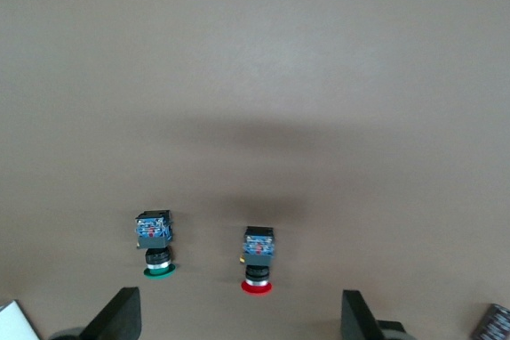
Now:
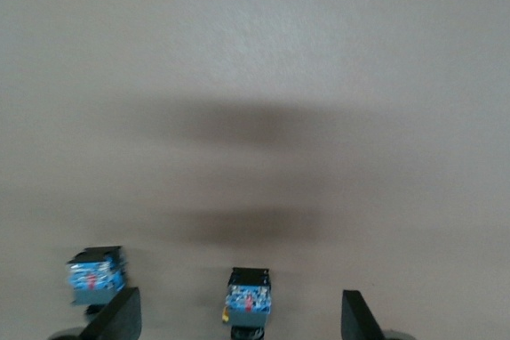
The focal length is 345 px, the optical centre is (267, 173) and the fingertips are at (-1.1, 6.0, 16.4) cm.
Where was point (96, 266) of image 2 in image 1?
[154, 221]
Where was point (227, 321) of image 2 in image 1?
[243, 262]
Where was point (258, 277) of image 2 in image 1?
[265, 231]
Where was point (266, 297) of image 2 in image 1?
[270, 244]
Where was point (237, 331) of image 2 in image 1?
[250, 269]
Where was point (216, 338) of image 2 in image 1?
[235, 274]
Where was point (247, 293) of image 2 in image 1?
[257, 241]
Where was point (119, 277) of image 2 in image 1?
[168, 231]
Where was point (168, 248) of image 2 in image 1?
[202, 212]
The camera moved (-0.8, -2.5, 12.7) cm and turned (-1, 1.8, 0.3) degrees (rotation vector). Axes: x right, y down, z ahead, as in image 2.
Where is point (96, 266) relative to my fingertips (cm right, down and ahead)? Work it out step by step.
Match in image 1: (154, 221)
Lens distortion: small
With the camera's turn undone = (154, 221) rotated by (1, -1.8, -0.3) degrees = (142, 216)
Parallax in y = 216 − 266 = -50 px
Pixels from centre = 216 − 173 = 43 px
Depth = (focal length × move down − pixels from centre × move ahead) ÷ parallax = (345 × (-2.5) − 43 × 12.7) ÷ (-50) = (-862.5 − 546.1) ÷ (-50) = -1408.6 ÷ (-50) = 28.2 cm
Right of the camera ≈ -14.1 cm
Down from the camera ≈ 7.7 cm
From the fingertips = (right, down, depth) − fingertips = (-14.1, 7.7, 28.2) − (-1.1, 6.0, 16.4) = (-13.0, 1.7, 11.8) cm
If I closed now, would that point be between the fingertips? no
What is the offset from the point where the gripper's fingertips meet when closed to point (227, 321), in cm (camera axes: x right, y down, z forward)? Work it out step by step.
Match in image 1: (243, 262)
Lens distortion: small
With the camera's turn undone = (243, 262) rotated by (1, -1.8, -0.3) degrees = (233, 256)
Parallax in y = 256 − 321 = -65 px
Pixels from centre = 256 − 173 = 83 px
Depth = (focal length × move down − pixels from centre × move ahead) ÷ parallax = (345 × (-2.5) − 83 × 12.7) ÷ (-65) = (-862.5 − 1054.1) ÷ (-65) = -1916.6 ÷ (-65) = 29.5 cm
Right of the camera = (x − centre x) × depth ÷ focal length = (227 − 267) × 29.5 ÷ 345 = -3.4 cm
Down from the camera = (y − centre y) × depth ÷ focal length = (321 − 173) × 29.5 ÷ 345 = 12.7 cm
From the fingertips = (right, down, depth) − fingertips = (-3.4, 12.7, 29.5) − (-1.1, 6.0, 16.4) = (-2.3, 6.7, 13.1) cm
If I closed now, would that point be between the fingertips? no
